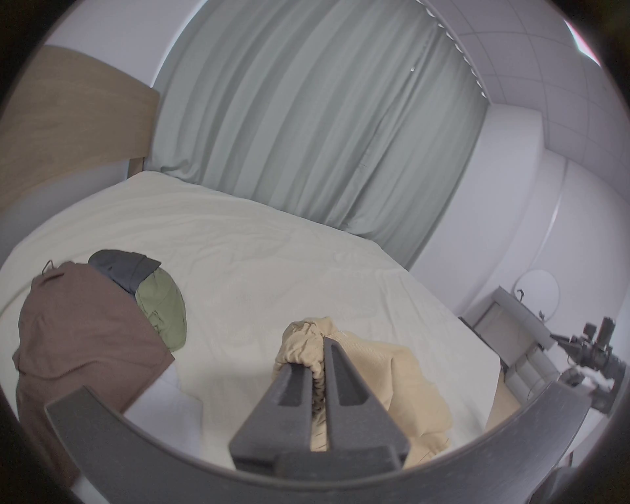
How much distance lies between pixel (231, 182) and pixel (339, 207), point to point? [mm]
819 millimetres
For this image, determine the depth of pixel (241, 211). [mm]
815 millimetres
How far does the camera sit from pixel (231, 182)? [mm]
991 millimetres
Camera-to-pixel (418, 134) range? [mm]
1154 millimetres
